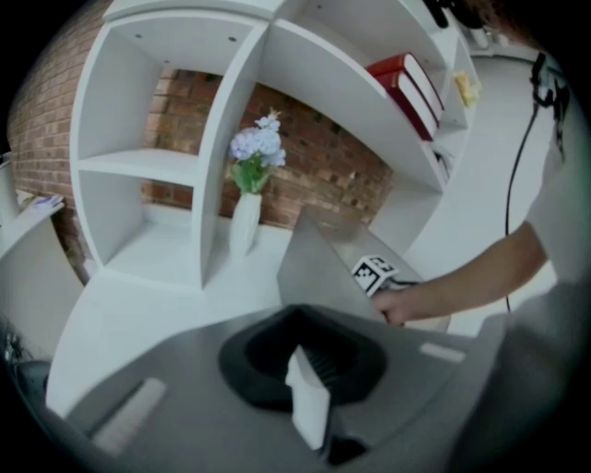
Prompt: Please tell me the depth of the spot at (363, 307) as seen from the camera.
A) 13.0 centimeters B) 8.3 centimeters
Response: A

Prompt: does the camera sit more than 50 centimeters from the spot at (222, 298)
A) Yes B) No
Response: B

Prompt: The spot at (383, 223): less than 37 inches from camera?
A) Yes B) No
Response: A

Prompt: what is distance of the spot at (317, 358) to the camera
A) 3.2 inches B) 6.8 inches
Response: A

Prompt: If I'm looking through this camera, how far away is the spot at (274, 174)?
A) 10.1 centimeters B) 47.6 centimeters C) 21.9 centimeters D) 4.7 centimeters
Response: B

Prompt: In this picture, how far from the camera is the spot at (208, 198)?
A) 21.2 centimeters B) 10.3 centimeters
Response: A

